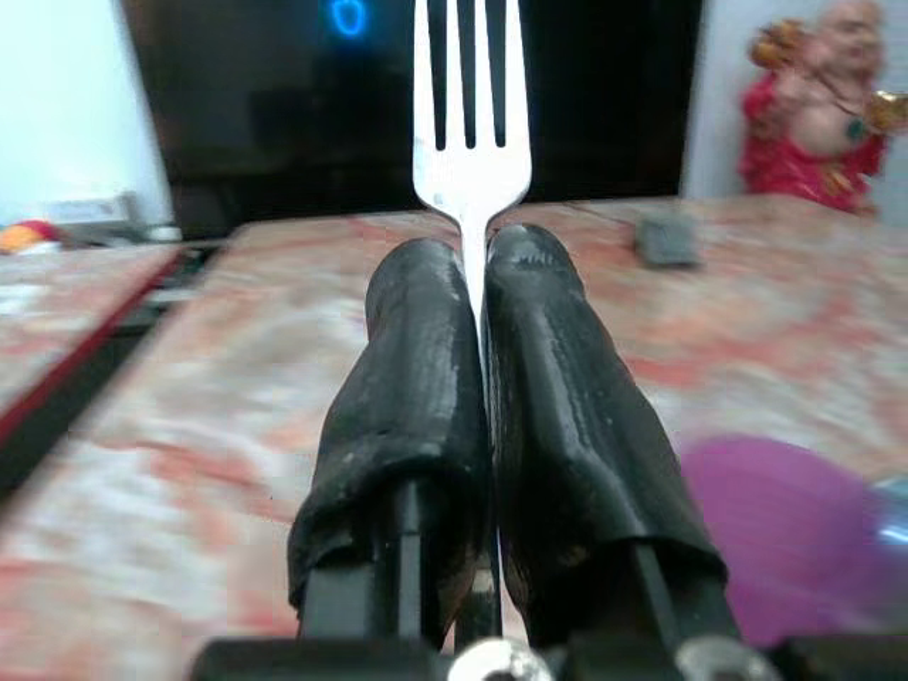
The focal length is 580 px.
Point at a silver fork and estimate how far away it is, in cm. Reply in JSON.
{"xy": [471, 185], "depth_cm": 11.0}
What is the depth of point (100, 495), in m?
0.344
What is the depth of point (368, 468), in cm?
7.1
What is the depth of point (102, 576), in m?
0.289
